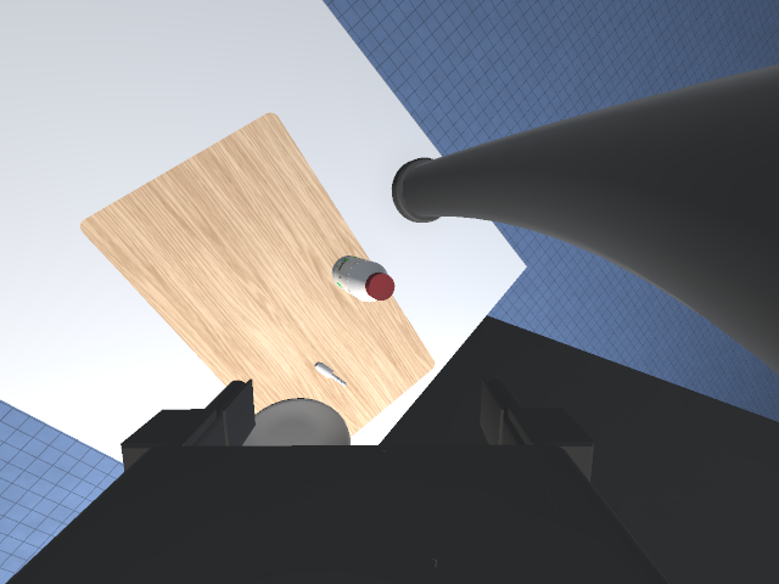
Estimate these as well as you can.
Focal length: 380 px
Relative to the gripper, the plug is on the left.
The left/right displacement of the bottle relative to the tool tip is 0.019 m left.
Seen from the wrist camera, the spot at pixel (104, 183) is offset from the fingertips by 0.303 m left.
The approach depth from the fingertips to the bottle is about 0.257 m.
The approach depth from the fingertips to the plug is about 0.342 m.
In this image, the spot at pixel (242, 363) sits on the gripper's left.
